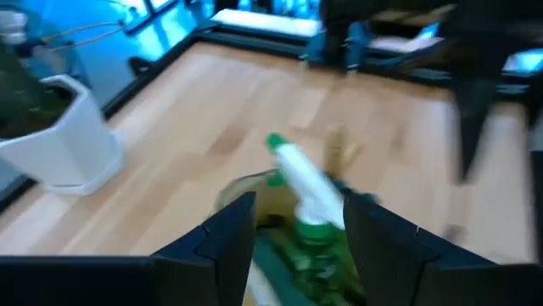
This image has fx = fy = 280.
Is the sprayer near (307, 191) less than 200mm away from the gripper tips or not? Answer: yep
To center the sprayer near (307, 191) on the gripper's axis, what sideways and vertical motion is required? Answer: right 15mm, down 43mm
